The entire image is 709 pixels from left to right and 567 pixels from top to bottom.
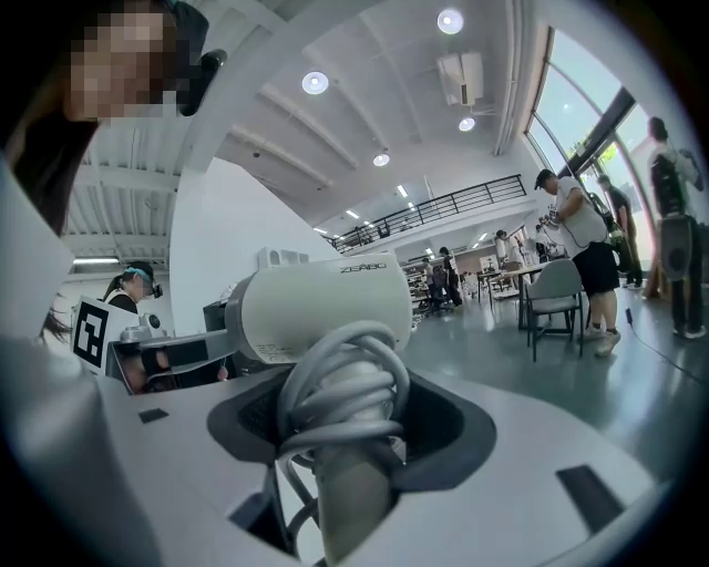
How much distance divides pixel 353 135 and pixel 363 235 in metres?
3.94

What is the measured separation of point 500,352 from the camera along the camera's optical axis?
4.479ft

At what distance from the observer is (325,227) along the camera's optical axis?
322.49 inches

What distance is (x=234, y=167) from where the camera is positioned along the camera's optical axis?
245.7cm

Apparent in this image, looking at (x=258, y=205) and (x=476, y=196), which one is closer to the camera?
(x=258, y=205)

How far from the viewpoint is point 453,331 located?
2478mm

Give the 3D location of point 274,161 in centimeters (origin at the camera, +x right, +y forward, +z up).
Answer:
(-270.4, 460.4, 430.7)

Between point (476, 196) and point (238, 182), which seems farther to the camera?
point (476, 196)

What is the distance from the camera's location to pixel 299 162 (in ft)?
16.49

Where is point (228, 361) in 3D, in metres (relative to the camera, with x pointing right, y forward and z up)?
(-1.143, 1.245, -0.695)

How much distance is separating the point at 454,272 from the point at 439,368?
305.6cm

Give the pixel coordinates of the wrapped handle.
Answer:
[338, 410]

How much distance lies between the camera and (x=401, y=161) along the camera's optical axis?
547.6cm

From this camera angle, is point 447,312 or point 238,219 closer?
point 238,219

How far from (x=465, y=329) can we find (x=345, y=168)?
23.255 feet

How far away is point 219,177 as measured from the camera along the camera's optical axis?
2.12 metres

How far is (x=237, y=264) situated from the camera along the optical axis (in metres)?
2.18

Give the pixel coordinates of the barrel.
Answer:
(321, 303)

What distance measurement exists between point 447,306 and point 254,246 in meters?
4.74
